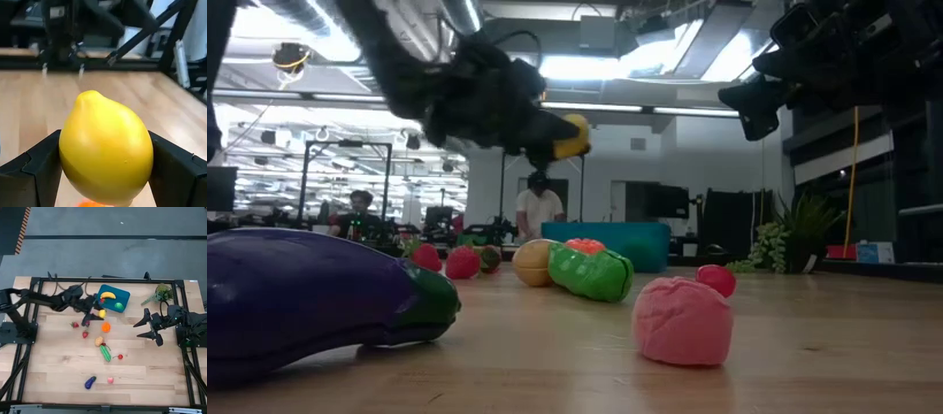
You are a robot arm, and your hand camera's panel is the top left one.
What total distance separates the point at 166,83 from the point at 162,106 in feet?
0.48

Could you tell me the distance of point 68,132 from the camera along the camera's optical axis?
0.08 metres

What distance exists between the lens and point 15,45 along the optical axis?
0.77 meters

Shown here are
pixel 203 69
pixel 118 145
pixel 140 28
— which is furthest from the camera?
pixel 203 69

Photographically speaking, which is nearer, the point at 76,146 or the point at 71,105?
the point at 76,146

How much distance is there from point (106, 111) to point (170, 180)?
0.04m

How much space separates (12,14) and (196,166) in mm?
827

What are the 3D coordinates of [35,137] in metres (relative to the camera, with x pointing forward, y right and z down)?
(0.303, -0.115, 0.057)

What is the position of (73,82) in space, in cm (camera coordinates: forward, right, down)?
(49.3, -8.2, -5.6)

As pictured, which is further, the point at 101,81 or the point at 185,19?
the point at 185,19

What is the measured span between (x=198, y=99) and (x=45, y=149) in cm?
55.6

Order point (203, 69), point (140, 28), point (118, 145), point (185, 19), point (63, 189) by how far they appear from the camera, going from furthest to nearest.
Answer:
point (203, 69)
point (185, 19)
point (140, 28)
point (63, 189)
point (118, 145)

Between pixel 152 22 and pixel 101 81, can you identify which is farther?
pixel 101 81

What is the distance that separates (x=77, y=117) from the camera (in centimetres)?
7.4

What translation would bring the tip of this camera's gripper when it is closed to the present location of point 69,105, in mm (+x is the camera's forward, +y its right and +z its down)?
(290, -72, -16)

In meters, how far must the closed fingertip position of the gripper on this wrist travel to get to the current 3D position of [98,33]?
0.17

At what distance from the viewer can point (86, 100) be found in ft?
0.25

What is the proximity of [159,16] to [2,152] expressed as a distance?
1.783 feet

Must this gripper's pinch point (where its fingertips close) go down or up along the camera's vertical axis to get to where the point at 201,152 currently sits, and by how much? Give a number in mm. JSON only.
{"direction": "down", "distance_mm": 69}

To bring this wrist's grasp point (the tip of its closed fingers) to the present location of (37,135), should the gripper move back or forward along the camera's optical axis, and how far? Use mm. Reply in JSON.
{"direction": "forward", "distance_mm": 197}

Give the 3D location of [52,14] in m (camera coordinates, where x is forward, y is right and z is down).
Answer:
(0.250, -0.070, -0.123)

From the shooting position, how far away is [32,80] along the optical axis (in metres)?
0.46

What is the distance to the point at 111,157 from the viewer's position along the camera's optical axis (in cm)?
7.0

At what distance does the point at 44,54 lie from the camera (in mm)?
538

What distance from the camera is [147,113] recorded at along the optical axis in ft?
1.42

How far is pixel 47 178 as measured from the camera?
0.231 ft

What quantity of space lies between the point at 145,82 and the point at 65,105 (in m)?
0.28
